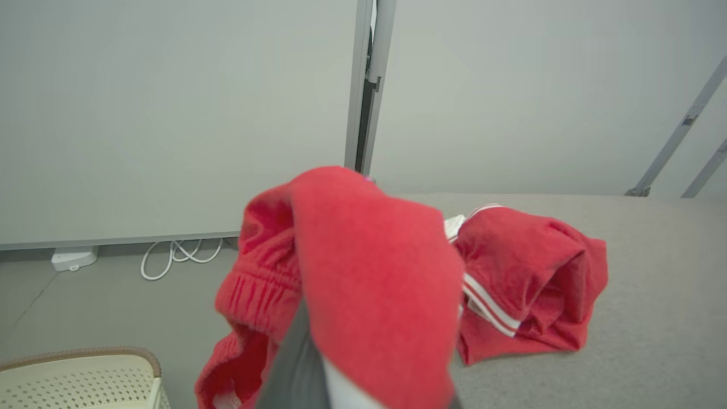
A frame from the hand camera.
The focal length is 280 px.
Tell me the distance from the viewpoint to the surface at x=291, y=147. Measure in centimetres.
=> 66 cm
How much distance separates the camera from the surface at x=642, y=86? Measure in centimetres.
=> 76 cm
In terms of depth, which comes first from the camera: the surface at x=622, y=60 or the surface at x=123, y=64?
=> the surface at x=123, y=64
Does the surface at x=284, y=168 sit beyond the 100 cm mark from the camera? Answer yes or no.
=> no
